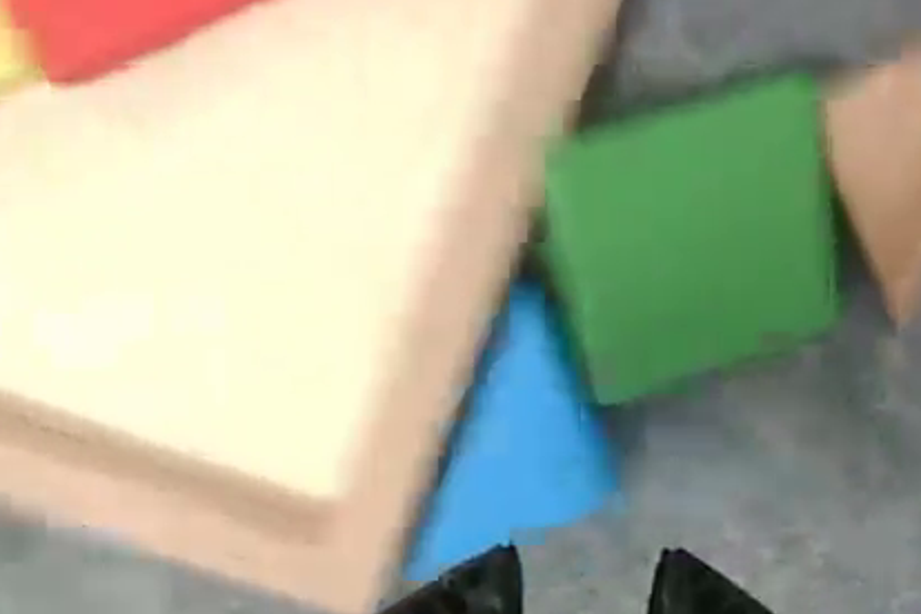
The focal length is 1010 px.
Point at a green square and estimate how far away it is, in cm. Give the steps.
Pixel: (686, 248)
Edges: (555, 279), (831, 201)
Span in the image = sqrt((831 - 555)^2 + (279 - 201)^2) = 287 px
Physical span: about 3.7 cm
Depth = focal length * physical span / span in the image = 1010 * 3.7 / 287 = 13.0 cm
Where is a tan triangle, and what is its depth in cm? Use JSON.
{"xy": [919, 125], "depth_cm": 12.8}
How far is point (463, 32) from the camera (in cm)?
12.7
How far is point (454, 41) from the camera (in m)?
0.127
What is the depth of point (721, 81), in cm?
13.3
